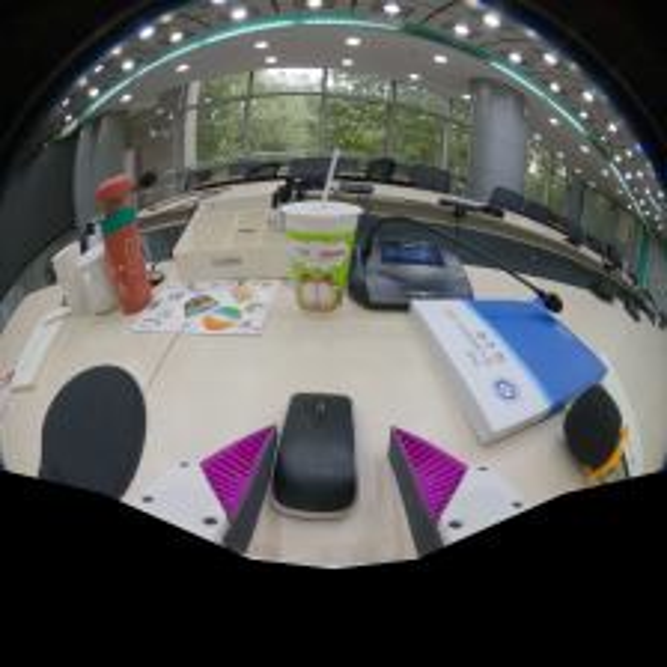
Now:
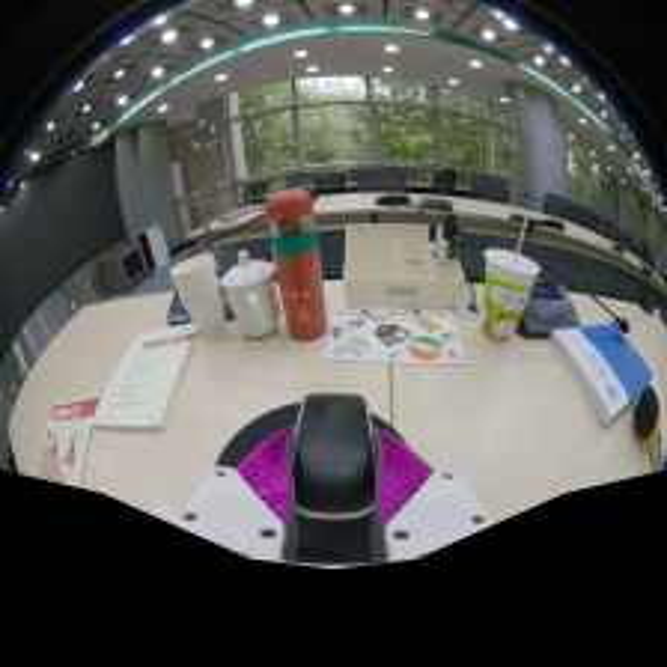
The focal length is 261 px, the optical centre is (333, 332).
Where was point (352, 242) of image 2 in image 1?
[200, 217]
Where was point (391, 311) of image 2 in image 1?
[215, 282]
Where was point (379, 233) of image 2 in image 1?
[230, 206]
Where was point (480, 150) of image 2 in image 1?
[437, 147]
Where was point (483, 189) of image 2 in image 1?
[424, 179]
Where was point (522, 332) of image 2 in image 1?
[362, 301]
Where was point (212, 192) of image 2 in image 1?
[160, 180]
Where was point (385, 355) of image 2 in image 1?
[178, 325]
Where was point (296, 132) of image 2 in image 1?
[245, 122]
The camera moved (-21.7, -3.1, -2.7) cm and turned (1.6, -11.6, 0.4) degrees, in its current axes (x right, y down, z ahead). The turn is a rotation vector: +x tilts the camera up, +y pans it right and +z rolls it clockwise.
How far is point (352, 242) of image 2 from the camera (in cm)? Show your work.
Match in image 1: (200, 217)
Lens distortion: too large to triangulate
Depth by eye ≈ 50.6 cm
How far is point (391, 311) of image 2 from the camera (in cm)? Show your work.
Match in image 1: (215, 282)
Lens distortion: too large to triangulate
Depth by eye ≈ 46.1 cm
